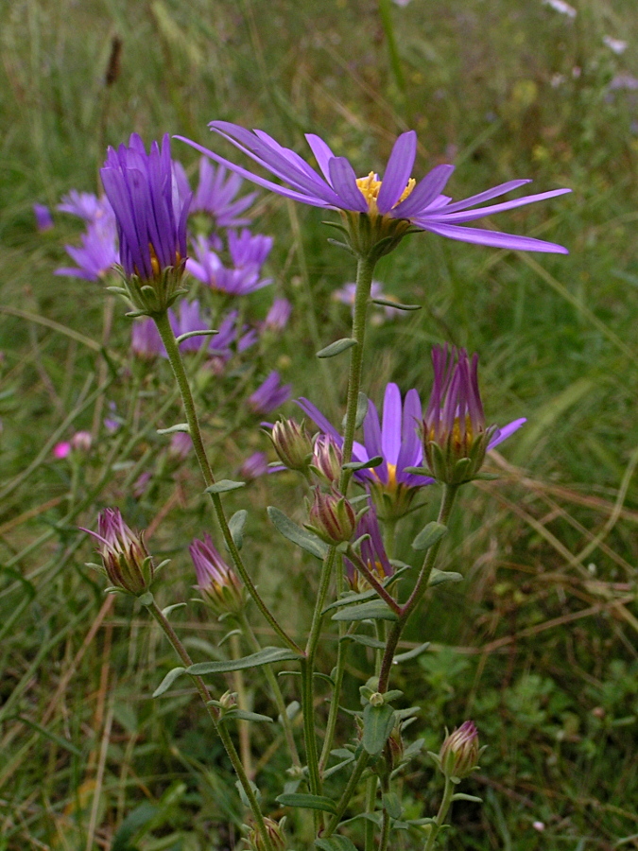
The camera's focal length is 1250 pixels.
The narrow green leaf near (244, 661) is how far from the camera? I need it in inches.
I'd say 5.4 inches.

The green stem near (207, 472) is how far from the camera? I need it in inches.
I'd say 5.5 inches.

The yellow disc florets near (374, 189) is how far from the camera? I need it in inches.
I'd say 5.8 inches.

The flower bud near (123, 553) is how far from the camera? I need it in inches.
I'd say 5.5 inches.

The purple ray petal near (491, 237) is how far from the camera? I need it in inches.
I'd say 5.2 inches.

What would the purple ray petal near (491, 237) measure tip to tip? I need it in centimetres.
It's 1.6 centimetres long.

